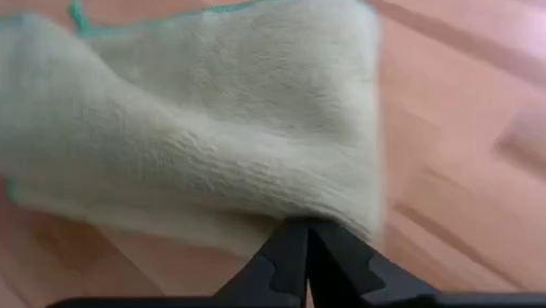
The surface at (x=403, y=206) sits 152 mm from the camera.
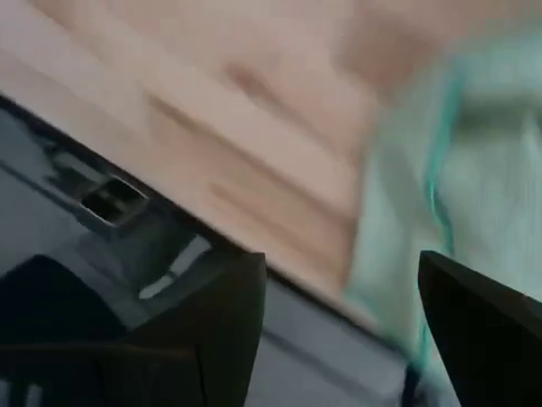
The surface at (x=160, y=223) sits 372 mm from the camera.
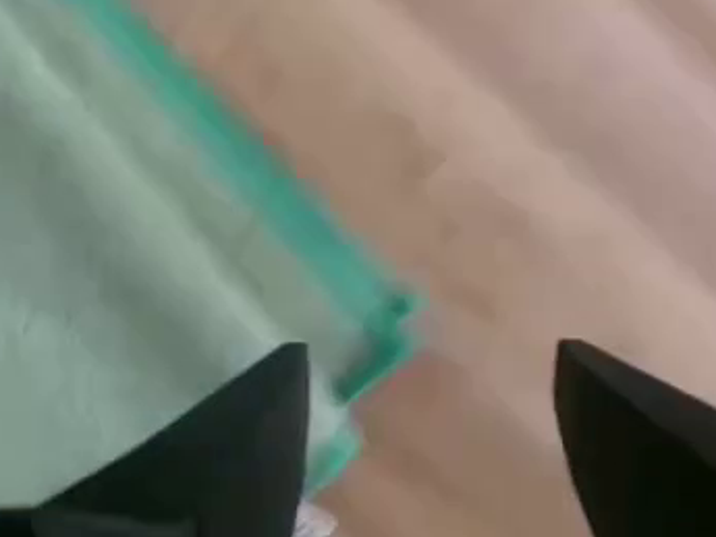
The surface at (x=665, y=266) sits 177 mm from the camera.
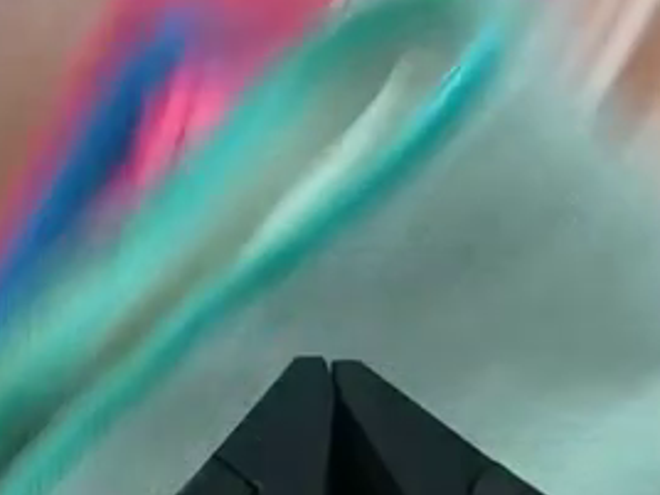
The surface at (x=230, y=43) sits 199 mm from the camera.
